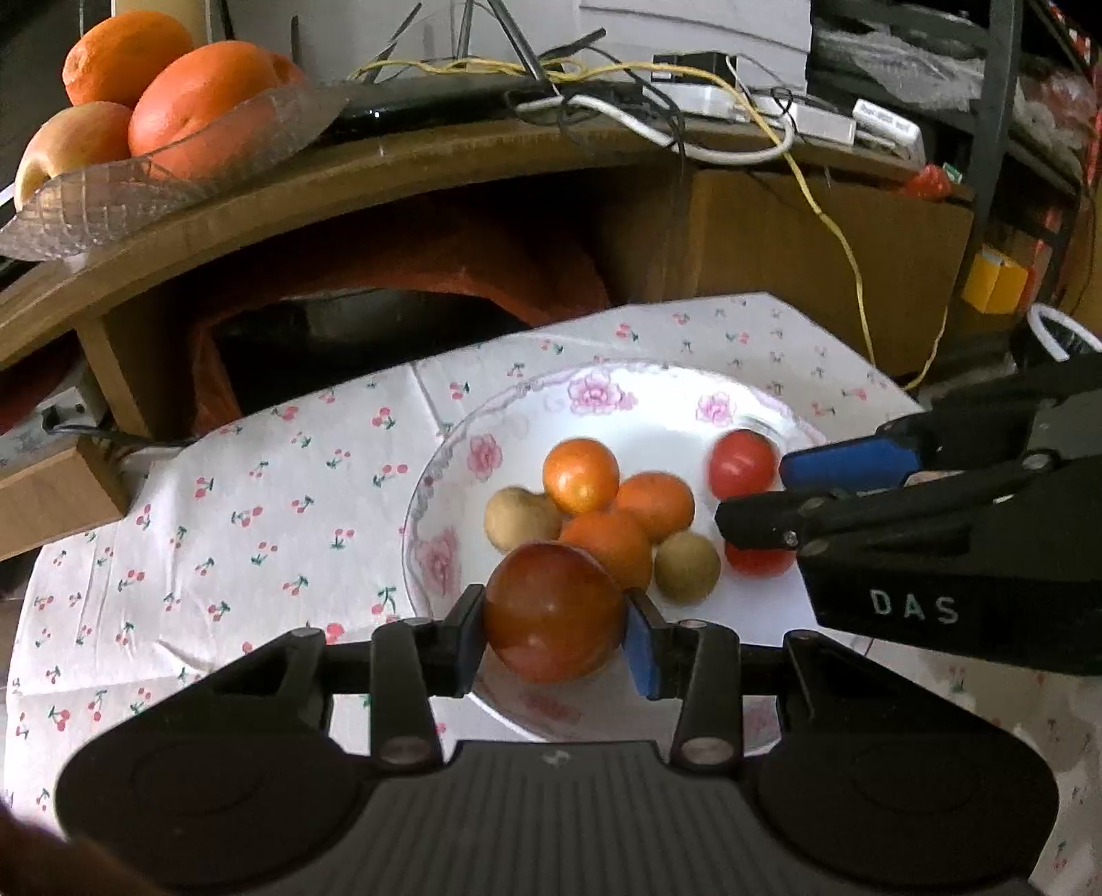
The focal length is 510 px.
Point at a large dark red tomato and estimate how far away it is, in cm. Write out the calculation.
Position in the image: (554, 611)
Edges: (554, 543), (554, 683)
Apparent span = 683 − 543 = 140 px
True span ≈ 3.9 cm
Depth = focal length × true span / apparent span = 510 × 3.9 / 140 = 14.2 cm
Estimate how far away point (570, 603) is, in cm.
13.2
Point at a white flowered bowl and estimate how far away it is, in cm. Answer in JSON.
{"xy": [449, 484], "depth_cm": 20.2}
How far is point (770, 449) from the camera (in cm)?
18.5
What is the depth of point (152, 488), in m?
0.23
